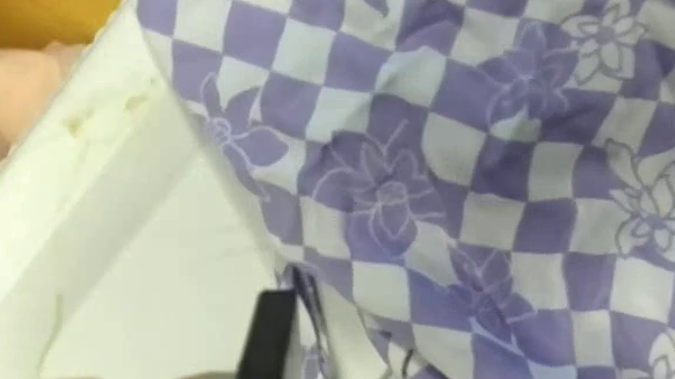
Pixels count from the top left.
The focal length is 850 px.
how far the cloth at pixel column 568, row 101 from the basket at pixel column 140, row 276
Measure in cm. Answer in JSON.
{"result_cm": 13.5}
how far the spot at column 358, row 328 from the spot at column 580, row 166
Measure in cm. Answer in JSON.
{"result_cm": 8.0}
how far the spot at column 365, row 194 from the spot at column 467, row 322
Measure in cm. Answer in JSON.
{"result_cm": 4.5}
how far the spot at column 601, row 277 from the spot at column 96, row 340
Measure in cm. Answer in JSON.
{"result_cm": 15.0}
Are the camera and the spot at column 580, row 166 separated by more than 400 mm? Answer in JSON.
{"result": false}
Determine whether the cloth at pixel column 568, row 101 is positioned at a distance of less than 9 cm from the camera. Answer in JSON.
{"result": false}
